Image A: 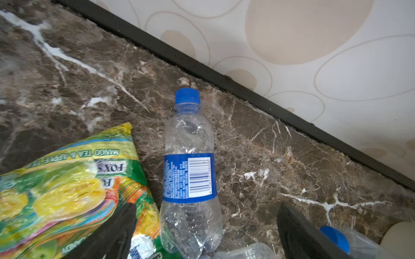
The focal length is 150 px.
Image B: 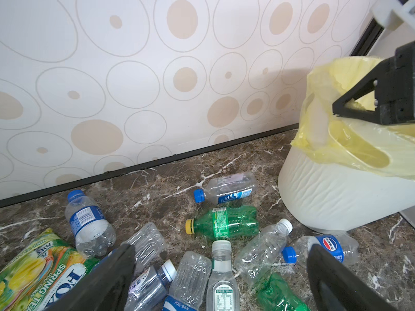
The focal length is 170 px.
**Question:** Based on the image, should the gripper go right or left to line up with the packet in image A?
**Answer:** left

